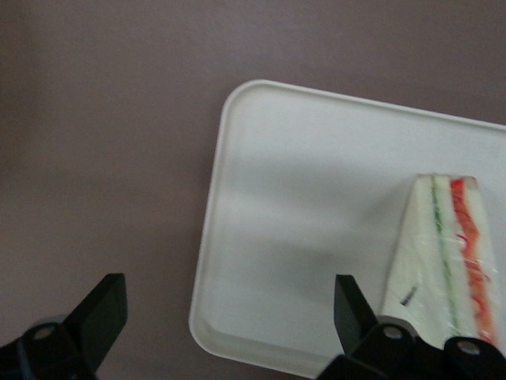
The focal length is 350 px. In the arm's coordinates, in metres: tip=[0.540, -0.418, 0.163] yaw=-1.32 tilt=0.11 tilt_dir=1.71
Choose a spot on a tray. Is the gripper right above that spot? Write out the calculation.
Tray: pixel (294, 206)
Where the gripper would land: (265, 196)
Error right in the image ≈ 0.025 m
Error up in the image ≈ -0.010 m
Image right, in the arm's axes = (cos(yaw), sin(yaw)) = (cos(-1.32), sin(-1.32)) = (0.248, -0.969)
Image up, in the arm's axes = (-sin(yaw), cos(yaw)) = (0.969, 0.248)
Move = error right × image right + error up × image up = 0.025 × (0.248, -0.969) + (-0.010) × (0.969, 0.248) = (-0.003, -0.027) m
Target = tip + move = (0.540, -0.418) + (-0.003, -0.027) = (0.537, -0.445) m
Length of the move = √((-0.003)² + (-0.027)²) = 0.027 m
Lined up (within 0.02 m)? 0.027 ≥ 0.02, so no
